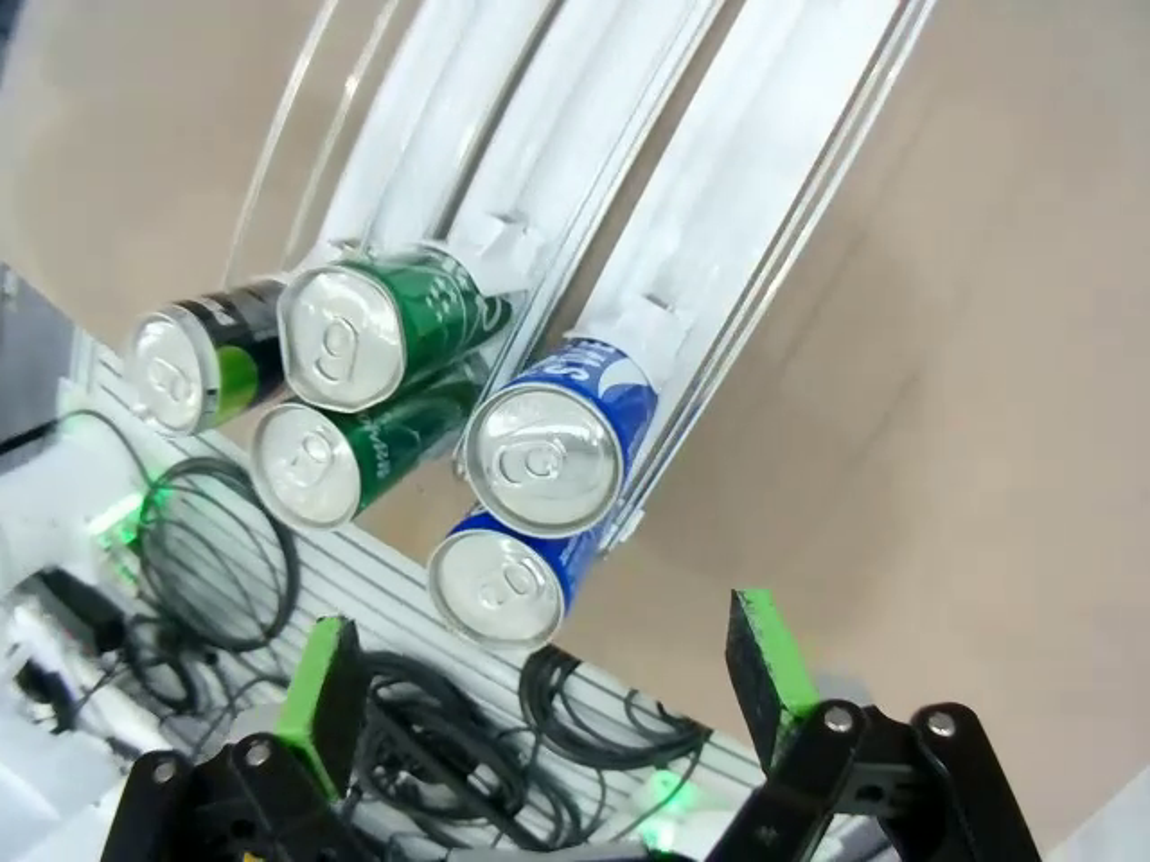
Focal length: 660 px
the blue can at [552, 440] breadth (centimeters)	4.8
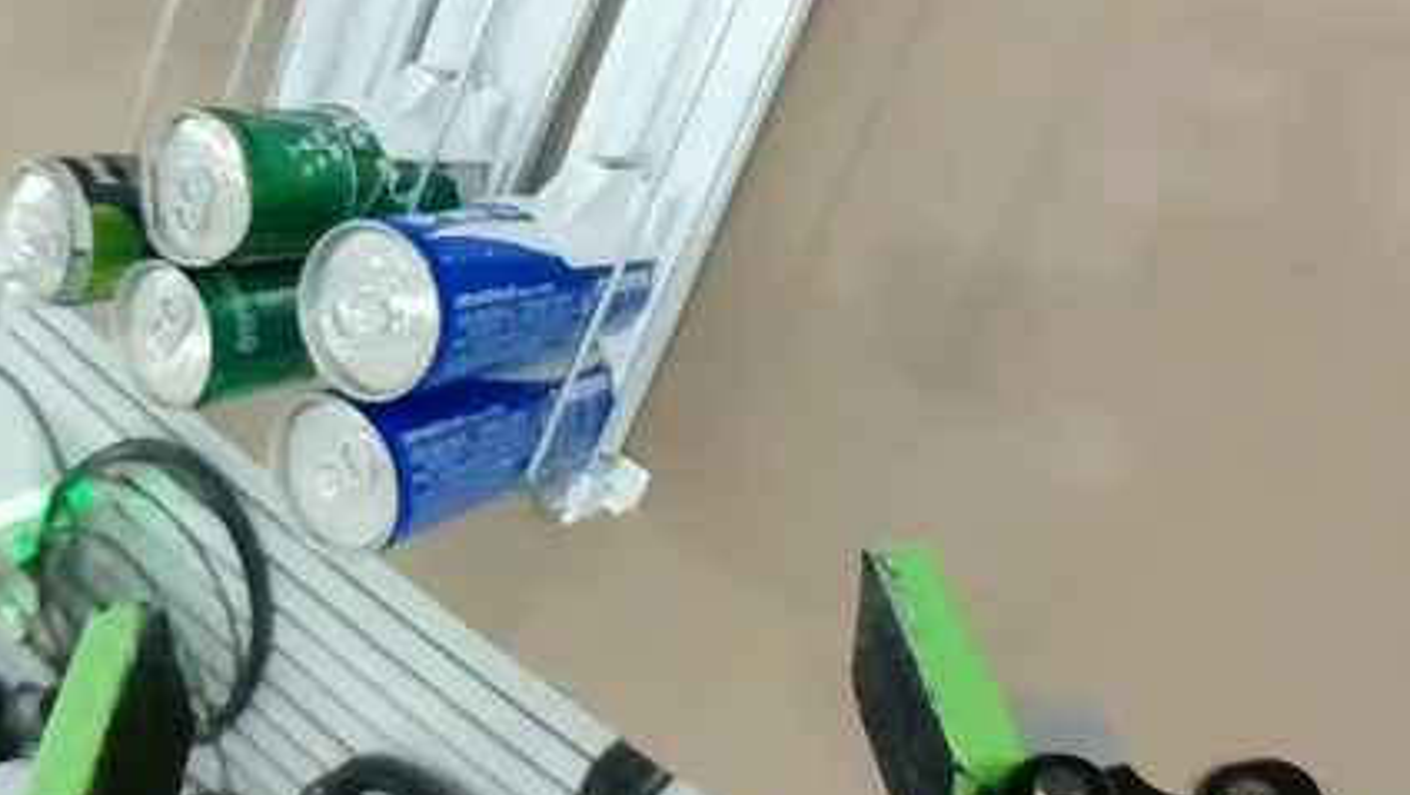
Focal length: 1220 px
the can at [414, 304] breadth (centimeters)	4.7
